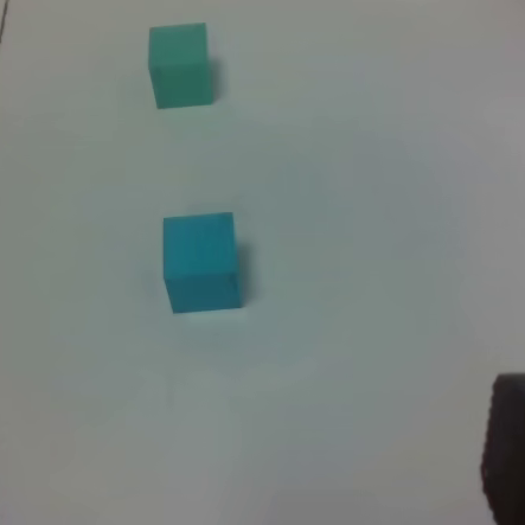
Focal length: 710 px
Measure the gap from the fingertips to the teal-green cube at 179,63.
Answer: 0.393 m
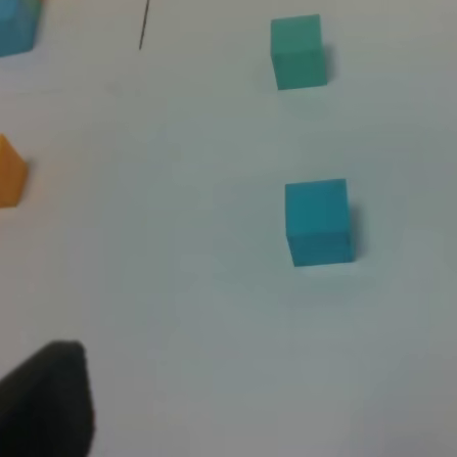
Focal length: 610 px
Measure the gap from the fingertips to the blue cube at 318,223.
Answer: 0.261 m
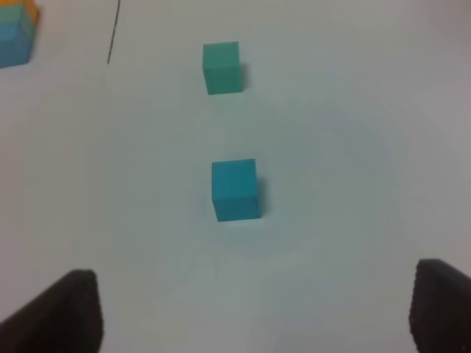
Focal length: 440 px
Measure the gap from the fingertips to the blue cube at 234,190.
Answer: 0.262 m
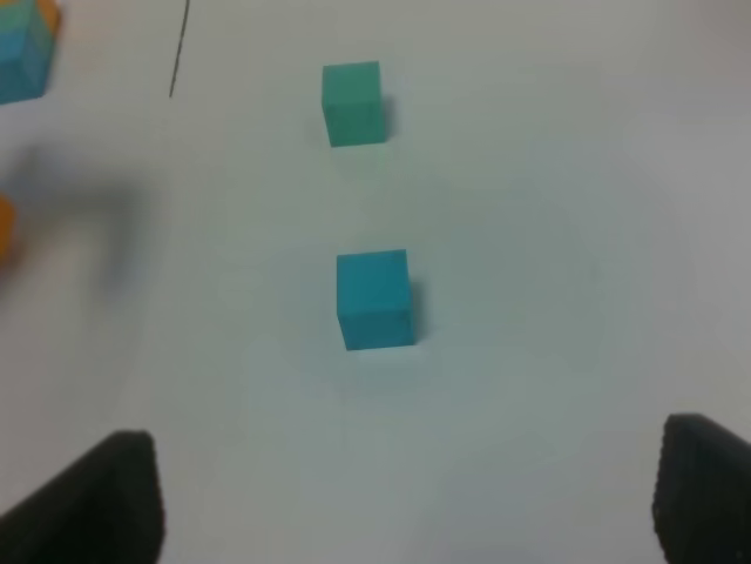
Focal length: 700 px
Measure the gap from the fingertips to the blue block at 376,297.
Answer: 0.261 m
